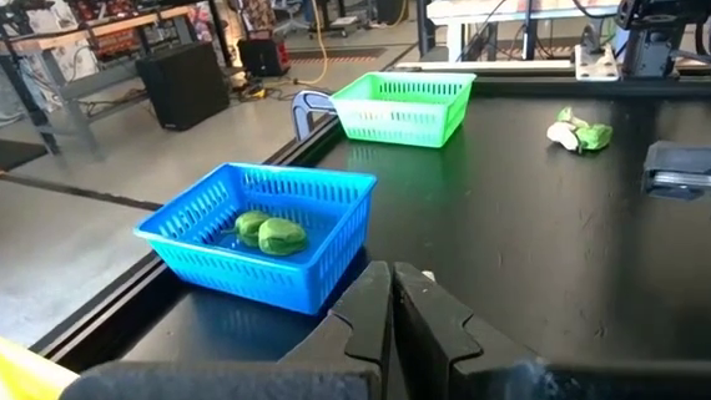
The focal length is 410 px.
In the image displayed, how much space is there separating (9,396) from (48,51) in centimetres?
351.2

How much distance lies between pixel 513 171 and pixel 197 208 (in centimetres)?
30.0

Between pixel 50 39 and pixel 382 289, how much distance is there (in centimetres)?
364.8

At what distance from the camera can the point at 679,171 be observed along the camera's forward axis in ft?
0.769

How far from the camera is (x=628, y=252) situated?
0.944 ft

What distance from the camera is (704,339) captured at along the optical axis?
22.2 centimetres

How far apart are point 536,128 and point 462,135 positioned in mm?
88

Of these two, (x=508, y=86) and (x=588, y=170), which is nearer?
(x=588, y=170)

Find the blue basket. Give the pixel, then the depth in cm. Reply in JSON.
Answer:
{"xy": [255, 228], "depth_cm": 33.4}

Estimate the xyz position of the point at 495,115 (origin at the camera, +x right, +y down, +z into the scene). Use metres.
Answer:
(0.183, -0.110, 0.529)

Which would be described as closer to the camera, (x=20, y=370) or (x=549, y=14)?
(x=20, y=370)

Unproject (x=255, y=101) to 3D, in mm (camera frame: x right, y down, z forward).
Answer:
(-920, -901, 3732)

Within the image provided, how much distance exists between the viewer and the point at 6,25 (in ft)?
10.156

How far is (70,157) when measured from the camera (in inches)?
124.22

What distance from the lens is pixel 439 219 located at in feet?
1.145

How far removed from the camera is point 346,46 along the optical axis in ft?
16.439

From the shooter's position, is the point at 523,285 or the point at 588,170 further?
the point at 588,170

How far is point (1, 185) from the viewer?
9.397 feet
